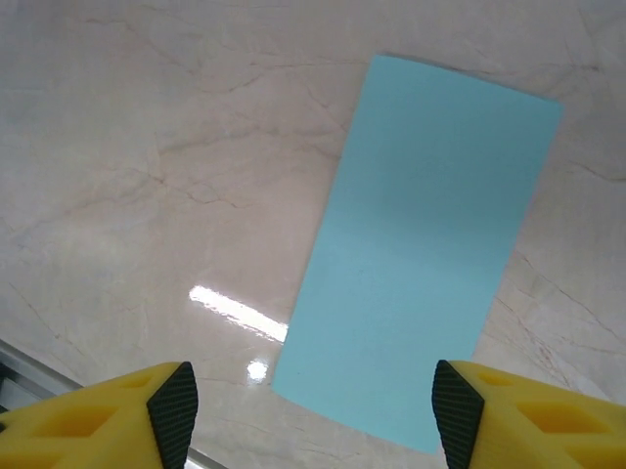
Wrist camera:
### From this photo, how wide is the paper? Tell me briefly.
Around 96 millimeters, I'd say.

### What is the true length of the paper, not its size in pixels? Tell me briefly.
Maybe 197 millimeters.

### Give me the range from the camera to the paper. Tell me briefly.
Roughly 197 millimeters from the viewpoint.

